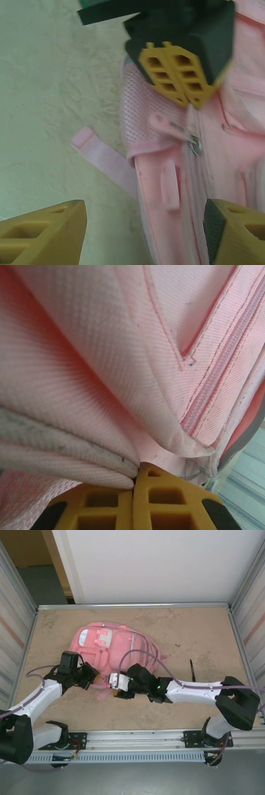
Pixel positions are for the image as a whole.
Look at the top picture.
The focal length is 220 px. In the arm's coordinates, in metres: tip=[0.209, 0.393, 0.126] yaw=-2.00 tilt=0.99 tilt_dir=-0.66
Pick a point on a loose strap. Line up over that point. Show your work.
Loose strap: at (105, 157)
Going straight down, the gripper lands at: (104, 226)
Error right in the image ≈ -0.005 m
Error up in the image ≈ 0.063 m
Image right, in the arm's axes = (cos(yaw), sin(yaw)) = (cos(-2.00), sin(-2.00)) = (-0.416, -0.909)
Image up, in the arm's axes = (-sin(yaw), cos(yaw)) = (0.909, -0.416)
Move = error right × image right + error up × image up = -0.005 × (-0.416, -0.909) + 0.063 × (0.909, -0.416) = (0.059, -0.022) m
Target = tip + move = (0.209, 0.393) + (0.059, -0.022) = (0.268, 0.371) m
Length of the move = √(0.059² + (-0.022)²) = 0.063 m
Already lined up (within 0.02 m)? 0.063 ≥ 0.02, so no
